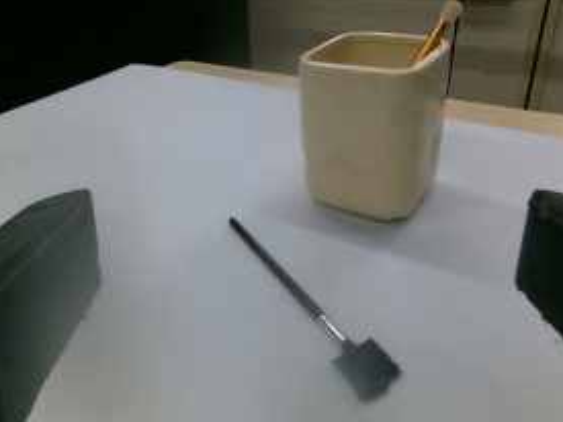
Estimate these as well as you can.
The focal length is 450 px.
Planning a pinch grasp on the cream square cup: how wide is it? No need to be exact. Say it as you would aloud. Nine centimetres.
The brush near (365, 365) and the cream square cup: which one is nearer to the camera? The brush.
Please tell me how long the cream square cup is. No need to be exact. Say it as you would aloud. Fourteen centimetres.
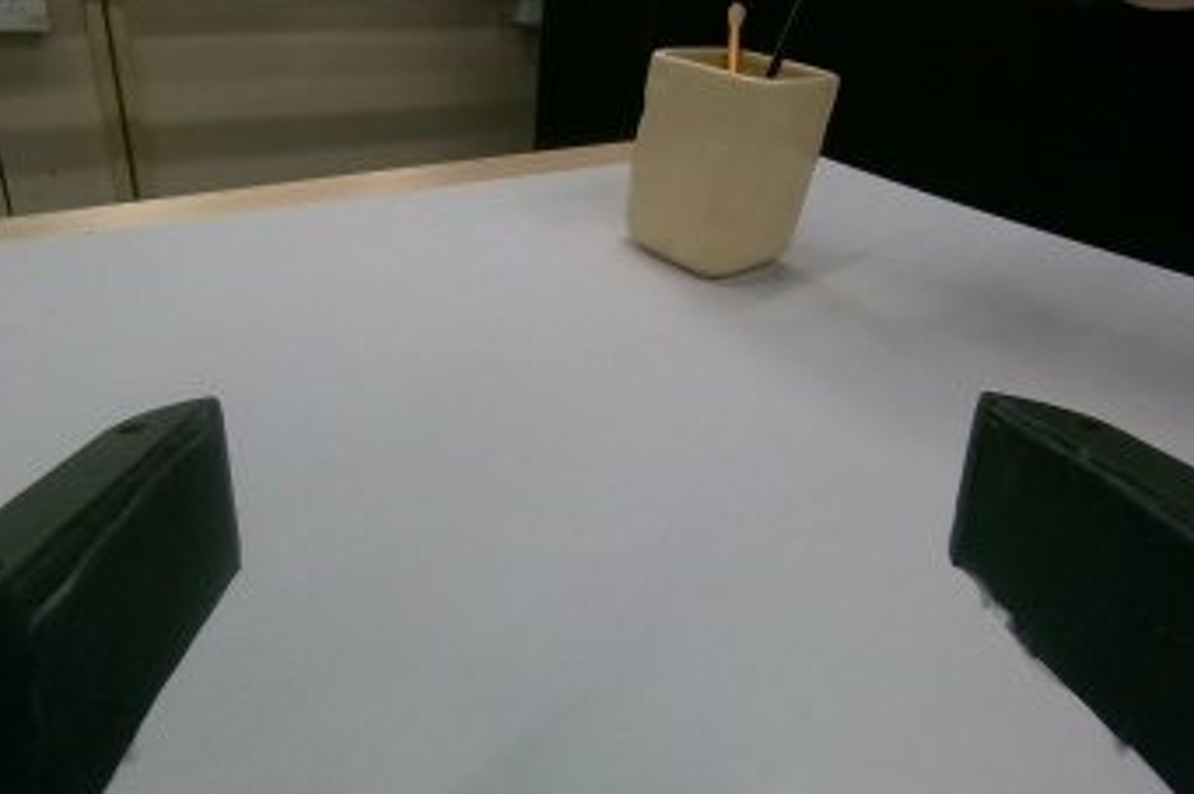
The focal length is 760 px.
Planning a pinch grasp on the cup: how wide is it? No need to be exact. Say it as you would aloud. Nine centimetres.
